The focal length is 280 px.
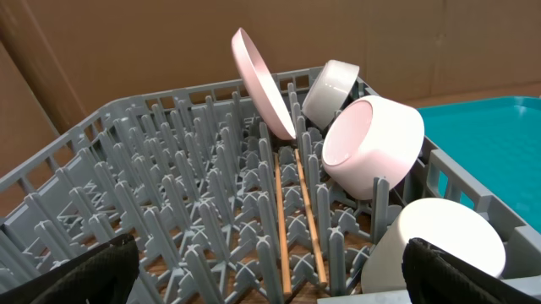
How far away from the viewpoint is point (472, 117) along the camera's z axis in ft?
1.58

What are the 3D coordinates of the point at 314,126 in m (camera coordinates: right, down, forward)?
(0.075, -0.047, 0.485)

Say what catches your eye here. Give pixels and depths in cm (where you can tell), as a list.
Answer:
- bowls [371,144]: 25.9 cm
- chopsticks [308,210]: 31.2 cm
- cup [439,241]
- plate [263,80]

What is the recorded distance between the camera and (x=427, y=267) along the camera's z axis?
0.268 feet

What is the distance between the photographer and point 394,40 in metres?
0.54

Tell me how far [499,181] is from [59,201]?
0.59 meters

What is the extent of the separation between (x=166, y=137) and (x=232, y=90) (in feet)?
0.56

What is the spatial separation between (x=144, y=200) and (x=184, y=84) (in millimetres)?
301

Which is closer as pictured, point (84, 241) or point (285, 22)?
point (84, 241)

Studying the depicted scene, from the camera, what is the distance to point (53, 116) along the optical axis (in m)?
0.66

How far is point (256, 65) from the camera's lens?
0.47 meters

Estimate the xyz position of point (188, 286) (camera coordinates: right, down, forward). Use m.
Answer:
(-0.077, 0.124, 0.253)

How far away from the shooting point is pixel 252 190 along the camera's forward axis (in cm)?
39.6

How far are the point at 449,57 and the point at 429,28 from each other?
7.9cm

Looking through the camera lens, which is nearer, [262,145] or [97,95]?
[262,145]

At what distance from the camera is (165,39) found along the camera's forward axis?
21.87 inches

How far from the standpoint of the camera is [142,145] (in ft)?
1.68

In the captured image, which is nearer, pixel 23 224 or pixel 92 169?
pixel 23 224
